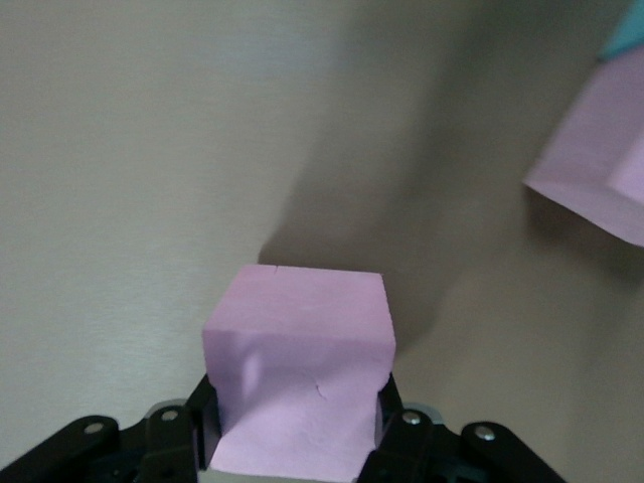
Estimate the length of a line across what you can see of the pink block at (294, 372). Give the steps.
True size ≈ 5.8 cm
Endpoints: (207, 366), (386, 379)
Size in the image = √((386 - 207)² + (379 - 366)²) = 179 px
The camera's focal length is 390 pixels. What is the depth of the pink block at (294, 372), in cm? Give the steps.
Distance from the camera = focal length × true size / size in the image = 390 × 5.8 / 179 = 12.6 cm
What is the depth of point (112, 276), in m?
0.190
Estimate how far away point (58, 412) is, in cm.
20.5
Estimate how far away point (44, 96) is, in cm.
17.4
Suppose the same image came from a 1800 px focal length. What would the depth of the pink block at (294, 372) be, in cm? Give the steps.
Distance from the camera = focal length × true size / size in the image = 1800 × 5.8 / 179 = 58.3 cm
